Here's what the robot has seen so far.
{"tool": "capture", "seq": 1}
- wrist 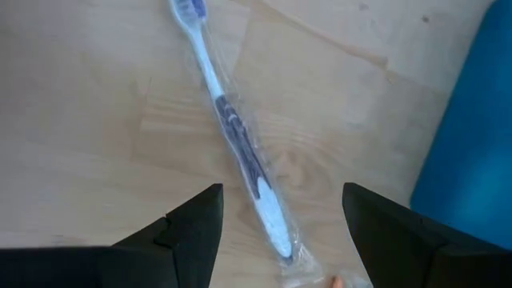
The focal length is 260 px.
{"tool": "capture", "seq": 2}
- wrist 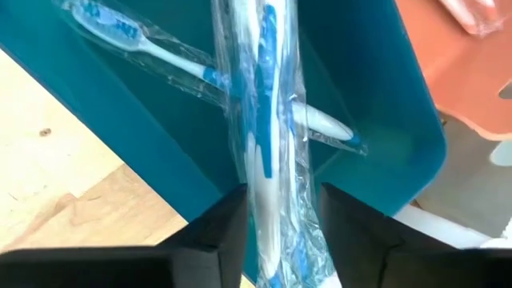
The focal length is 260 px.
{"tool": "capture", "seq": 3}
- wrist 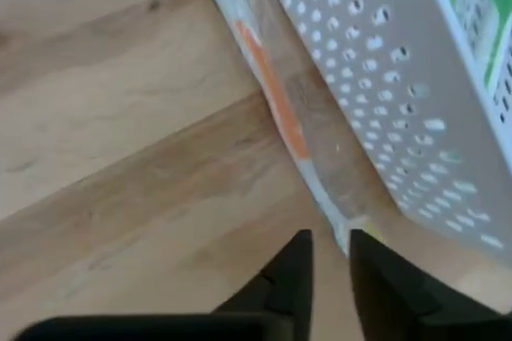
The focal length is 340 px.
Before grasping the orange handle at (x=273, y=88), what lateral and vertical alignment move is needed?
Left by 2.1 centimetres and up by 4.2 centimetres
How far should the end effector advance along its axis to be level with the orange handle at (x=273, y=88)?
6.0 centimetres
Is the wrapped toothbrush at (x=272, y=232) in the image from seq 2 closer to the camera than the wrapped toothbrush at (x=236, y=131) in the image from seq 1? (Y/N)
Y
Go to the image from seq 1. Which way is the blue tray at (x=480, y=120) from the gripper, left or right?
Right
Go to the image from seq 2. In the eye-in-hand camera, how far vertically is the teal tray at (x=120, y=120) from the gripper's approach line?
Up by 2.8 centimetres
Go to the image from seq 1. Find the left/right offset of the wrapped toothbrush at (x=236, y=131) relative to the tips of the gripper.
Left by 2.2 centimetres
